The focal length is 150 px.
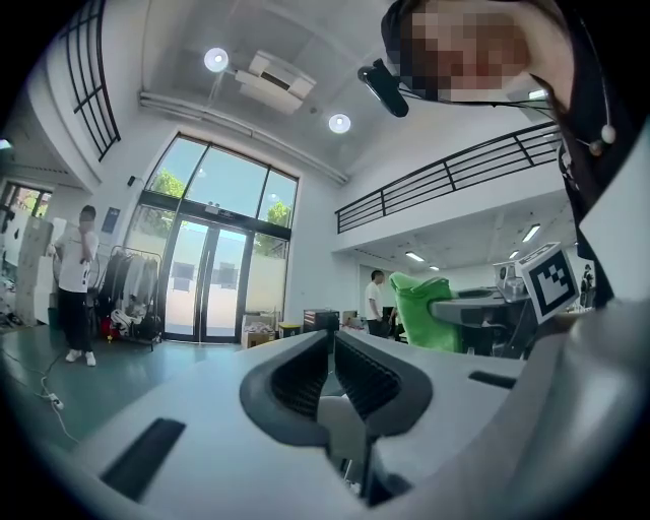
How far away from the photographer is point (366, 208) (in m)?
3.711

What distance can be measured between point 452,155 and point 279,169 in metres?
4.110

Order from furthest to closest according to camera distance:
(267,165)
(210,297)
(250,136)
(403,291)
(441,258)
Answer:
(441,258) → (267,165) → (250,136) → (210,297) → (403,291)

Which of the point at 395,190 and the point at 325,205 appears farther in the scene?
the point at 325,205

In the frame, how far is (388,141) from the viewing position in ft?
11.369

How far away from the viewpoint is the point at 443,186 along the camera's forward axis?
2.268m

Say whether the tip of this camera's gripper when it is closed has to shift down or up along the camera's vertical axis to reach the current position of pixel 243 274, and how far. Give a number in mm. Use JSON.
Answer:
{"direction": "down", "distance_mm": 308}

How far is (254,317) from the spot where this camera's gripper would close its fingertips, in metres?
3.022

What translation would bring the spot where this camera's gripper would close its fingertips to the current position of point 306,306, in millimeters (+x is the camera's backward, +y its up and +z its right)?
(-3368, -1094, -489)

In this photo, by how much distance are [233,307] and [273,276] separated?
1085 mm

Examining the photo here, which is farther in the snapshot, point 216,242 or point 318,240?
point 318,240

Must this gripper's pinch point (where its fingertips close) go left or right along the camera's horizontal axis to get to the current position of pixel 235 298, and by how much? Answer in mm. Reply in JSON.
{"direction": "left", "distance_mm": 1848}

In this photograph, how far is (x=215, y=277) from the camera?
2.602 m

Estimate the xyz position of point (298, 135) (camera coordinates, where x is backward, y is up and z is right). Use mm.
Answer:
(-3649, 3463, -814)

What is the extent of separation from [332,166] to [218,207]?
3405 millimetres

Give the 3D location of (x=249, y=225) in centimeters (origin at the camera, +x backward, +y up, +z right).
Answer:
(-314.9, 69.4, -171.1)

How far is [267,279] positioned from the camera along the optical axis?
3.260 metres

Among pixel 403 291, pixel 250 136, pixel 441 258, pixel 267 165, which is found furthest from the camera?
pixel 441 258

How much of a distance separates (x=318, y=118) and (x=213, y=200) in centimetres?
330.2

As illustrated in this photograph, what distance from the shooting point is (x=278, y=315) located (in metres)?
3.198

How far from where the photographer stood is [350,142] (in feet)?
12.722

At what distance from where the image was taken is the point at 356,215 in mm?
3939

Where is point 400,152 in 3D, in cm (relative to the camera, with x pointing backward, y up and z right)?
(-314.8, 258.7, 182.5)

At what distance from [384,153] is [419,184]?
1578 millimetres

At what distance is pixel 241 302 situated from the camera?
2.809 m

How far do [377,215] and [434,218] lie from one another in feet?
4.600

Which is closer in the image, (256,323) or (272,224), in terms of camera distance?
(256,323)
